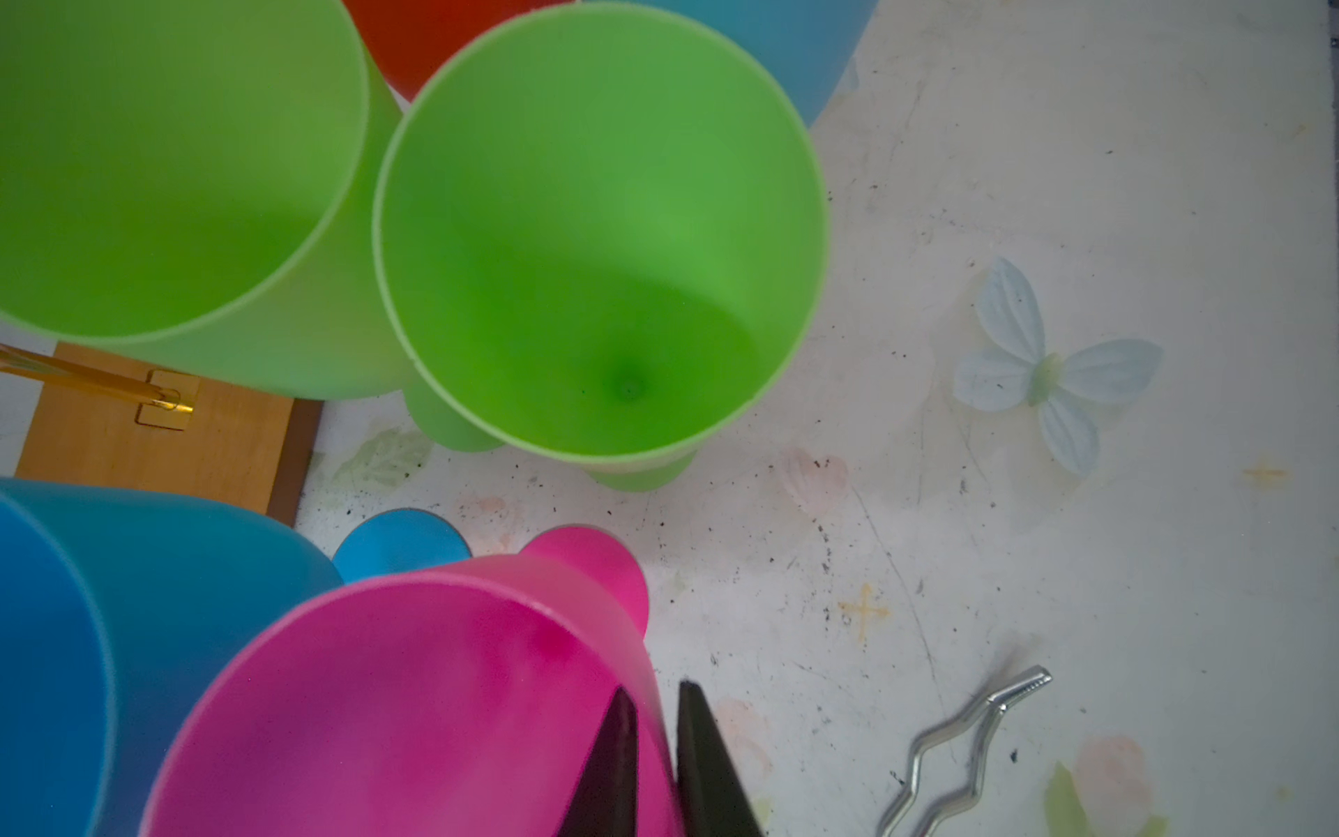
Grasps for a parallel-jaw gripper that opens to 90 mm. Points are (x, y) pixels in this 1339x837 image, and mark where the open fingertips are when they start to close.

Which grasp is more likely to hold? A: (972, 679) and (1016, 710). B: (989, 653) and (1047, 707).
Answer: B

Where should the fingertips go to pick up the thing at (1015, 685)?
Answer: [[987, 663], [1038, 698]]

